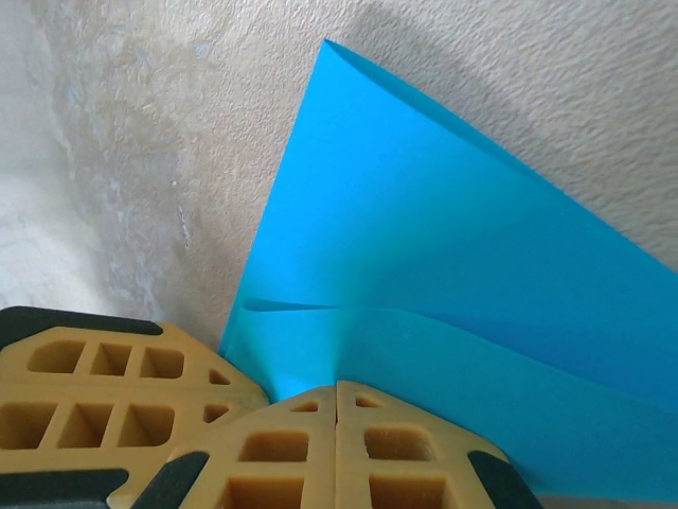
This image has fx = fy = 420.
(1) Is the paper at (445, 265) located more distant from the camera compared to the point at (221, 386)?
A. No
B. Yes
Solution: A
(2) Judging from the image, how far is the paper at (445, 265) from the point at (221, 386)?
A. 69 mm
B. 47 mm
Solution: A
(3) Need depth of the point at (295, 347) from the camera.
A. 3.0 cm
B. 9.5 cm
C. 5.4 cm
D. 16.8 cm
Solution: B
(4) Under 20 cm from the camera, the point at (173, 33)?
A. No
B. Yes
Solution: B
